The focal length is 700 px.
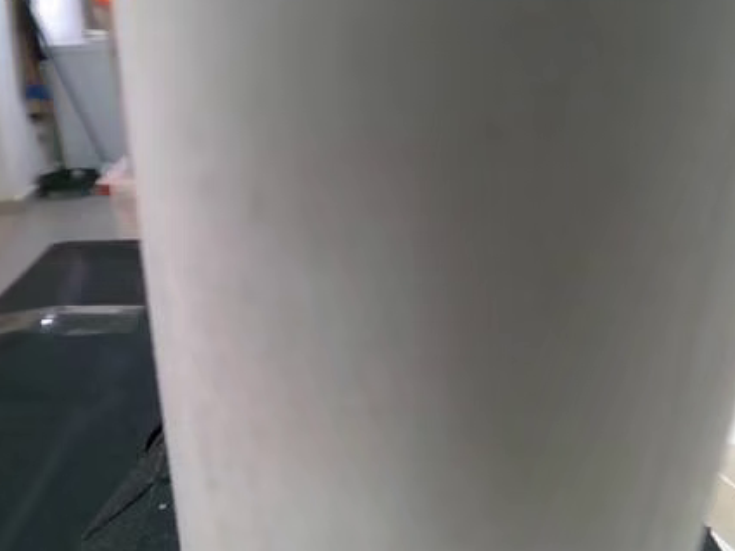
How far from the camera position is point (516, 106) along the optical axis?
42mm

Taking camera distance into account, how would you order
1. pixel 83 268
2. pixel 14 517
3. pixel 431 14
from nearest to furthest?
pixel 431 14
pixel 14 517
pixel 83 268

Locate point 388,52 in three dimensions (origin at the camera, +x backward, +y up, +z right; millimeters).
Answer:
(-41, 13, 1)

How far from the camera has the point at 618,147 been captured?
44 mm

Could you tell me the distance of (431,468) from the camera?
51 millimetres

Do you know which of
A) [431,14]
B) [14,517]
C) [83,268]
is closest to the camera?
[431,14]

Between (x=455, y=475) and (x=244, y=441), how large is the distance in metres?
0.016

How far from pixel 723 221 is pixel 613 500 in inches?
0.86

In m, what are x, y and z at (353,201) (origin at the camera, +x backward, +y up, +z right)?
(-0.044, 0.005, -0.001)

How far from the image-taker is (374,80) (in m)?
0.042

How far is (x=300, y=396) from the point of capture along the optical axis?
5.0cm

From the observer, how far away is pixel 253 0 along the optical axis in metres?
0.041

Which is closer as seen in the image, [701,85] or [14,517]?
[701,85]

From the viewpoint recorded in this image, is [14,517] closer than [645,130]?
No

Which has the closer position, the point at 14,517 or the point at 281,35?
the point at 281,35

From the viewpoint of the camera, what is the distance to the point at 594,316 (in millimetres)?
48

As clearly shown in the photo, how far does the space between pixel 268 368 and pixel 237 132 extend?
17 millimetres

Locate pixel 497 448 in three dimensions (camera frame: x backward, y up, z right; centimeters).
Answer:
(-5.1, -1.2, 0.9)

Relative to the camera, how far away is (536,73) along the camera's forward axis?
0.137ft

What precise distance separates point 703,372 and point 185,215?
0.039m

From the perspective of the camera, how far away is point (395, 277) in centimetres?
4.6
